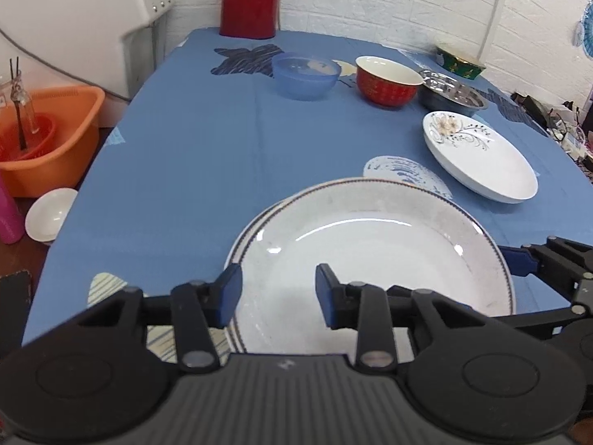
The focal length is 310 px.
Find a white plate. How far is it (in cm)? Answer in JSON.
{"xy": [471, 152], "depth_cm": 36.8}
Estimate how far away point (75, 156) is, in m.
0.425
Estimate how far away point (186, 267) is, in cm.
20.2
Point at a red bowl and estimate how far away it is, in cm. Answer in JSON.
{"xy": [389, 84], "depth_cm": 38.1}
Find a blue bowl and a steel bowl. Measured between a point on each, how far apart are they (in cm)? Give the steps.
Blue bowl: pixel (301, 76), depth ~ 37.9 cm
Steel bowl: pixel (437, 93), depth ~ 40.6 cm
Difference in the image plane ~ 20.9 cm
Depth difference = 40.6 - 37.9 = 2.7 cm
Straight-line distance = sqrt(difference in the image plane**2 + depth difference**2) = sqrt(20.9**2 + 2.7**2) = 21.1 cm
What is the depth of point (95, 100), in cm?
51.4
